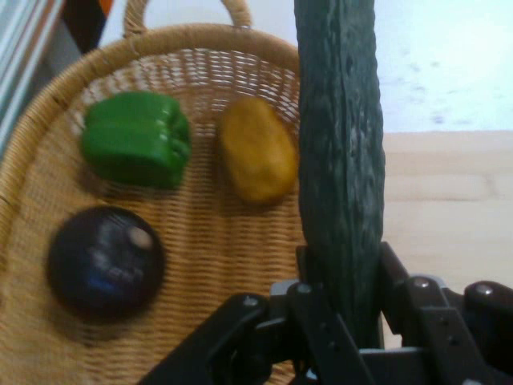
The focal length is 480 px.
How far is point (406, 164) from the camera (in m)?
0.414
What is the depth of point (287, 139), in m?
0.378
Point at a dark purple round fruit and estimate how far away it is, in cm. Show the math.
Pixel: (105, 262)
Edge pixels: (59, 230), (152, 299)
Apparent size = sqrt((152 - 59)**2 + (299 - 230)**2) = 116 px
Physical size ~ 7.7 cm
Depth = focal length * physical size / apparent size = 480 * 7.7 / 116 = 31.9 cm
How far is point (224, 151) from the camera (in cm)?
38.4
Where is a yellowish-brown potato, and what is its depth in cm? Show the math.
Pixel: (257, 149)
Edge pixels: (249, 96), (270, 202)
Apparent size = sqrt((270 - 249)**2 + (202 - 96)**2) = 108 px
Physical size ~ 8.8 cm
Depth = focal length * physical size / apparent size = 480 * 8.8 / 108 = 39.1 cm
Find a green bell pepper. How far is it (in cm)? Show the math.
Pixel: (135, 139)
Edge pixels: (83, 130), (191, 145)
Apparent size = sqrt((191 - 83)**2 + (145 - 130)**2) = 109 px
Physical size ~ 8.4 cm
Depth = focal length * physical size / apparent size = 480 * 8.4 / 109 = 37.0 cm
